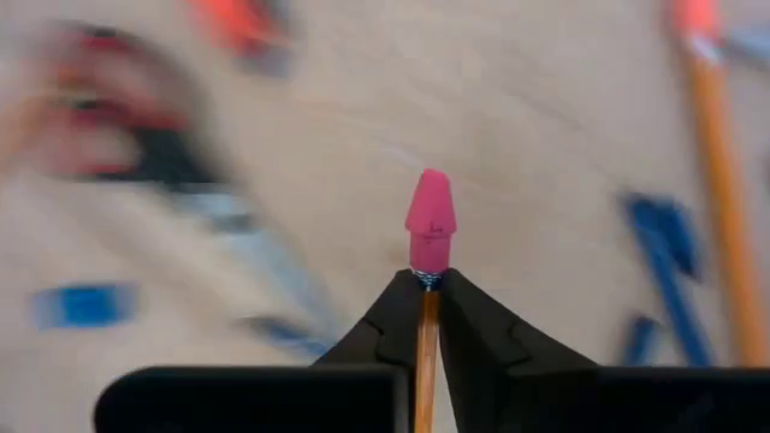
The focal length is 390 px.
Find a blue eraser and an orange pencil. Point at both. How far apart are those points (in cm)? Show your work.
Blue eraser: pixel (94, 304), depth ≈ 20.5 cm
Orange pencil: pixel (730, 238), depth ≈ 14.7 cm
Offset in the image plane ≈ 28.9 cm
Depth offset = 20.5 − 14.7 = 5.8 cm
Distance = √(offset in the image plane² + depth offset²) = √(28.9² + 5.8²) = 29.5 cm
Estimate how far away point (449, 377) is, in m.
0.09
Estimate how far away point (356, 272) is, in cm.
17.9
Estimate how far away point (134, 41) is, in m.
0.18
